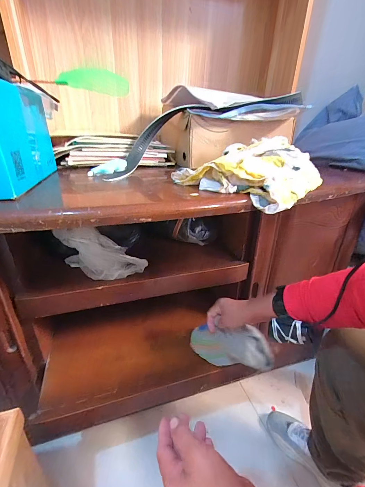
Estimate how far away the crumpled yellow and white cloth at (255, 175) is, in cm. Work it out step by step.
Opposite edges: (171, 175), (322, 182)
Actual size ~ 31.8 cm
Size in pixels = sqrt((322 - 171)**2 + (182 - 175)**2) = 151 px
Focal length ~ 240 px
Depth = focal length * actual size / size in pixels = 240 * 31.8 / 151 = 50.5 cm
